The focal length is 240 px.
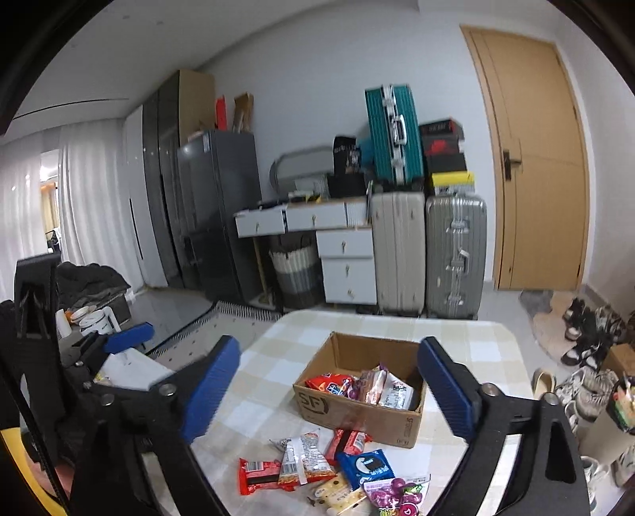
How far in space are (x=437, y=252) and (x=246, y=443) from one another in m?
1.470

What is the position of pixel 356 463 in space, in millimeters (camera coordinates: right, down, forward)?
(42, 294, 298)

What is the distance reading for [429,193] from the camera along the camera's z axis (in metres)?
1.520

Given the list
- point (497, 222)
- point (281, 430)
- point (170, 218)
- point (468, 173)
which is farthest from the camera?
point (170, 218)

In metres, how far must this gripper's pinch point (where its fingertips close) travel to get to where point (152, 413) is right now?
0.096

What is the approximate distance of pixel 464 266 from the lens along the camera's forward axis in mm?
1418

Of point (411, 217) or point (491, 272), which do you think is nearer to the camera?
point (411, 217)

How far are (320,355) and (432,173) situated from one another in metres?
1.477

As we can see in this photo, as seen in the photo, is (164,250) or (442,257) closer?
(442,257)

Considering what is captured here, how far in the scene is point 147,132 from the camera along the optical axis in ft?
6.651

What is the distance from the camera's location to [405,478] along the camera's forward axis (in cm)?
27.8

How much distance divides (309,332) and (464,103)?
219.0cm

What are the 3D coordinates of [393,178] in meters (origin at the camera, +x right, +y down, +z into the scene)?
(0.435, -0.660, 1.518)

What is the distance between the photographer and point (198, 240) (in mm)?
2189

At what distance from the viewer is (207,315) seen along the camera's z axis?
6.905ft

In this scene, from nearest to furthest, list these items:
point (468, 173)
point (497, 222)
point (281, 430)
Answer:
1. point (281, 430)
2. point (468, 173)
3. point (497, 222)

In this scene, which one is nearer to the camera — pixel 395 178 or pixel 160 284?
pixel 395 178

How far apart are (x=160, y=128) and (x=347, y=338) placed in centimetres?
305.6

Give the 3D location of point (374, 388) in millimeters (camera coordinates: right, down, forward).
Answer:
(80, 202, 400)

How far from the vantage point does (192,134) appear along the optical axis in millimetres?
1948

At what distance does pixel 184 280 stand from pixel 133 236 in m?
1.327

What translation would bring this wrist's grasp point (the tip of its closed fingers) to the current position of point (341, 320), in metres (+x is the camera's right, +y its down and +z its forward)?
(0.036, 0.110, 0.649)

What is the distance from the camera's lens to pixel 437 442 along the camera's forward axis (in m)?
0.334

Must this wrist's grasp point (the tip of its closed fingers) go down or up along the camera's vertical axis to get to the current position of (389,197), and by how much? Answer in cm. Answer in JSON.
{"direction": "up", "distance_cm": 53.3}

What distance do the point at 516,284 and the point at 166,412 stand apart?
2577 millimetres

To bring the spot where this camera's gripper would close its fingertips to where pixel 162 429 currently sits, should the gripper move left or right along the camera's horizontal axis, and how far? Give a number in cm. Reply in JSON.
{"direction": "left", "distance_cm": 5.5}

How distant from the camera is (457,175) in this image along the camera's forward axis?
1.360 meters
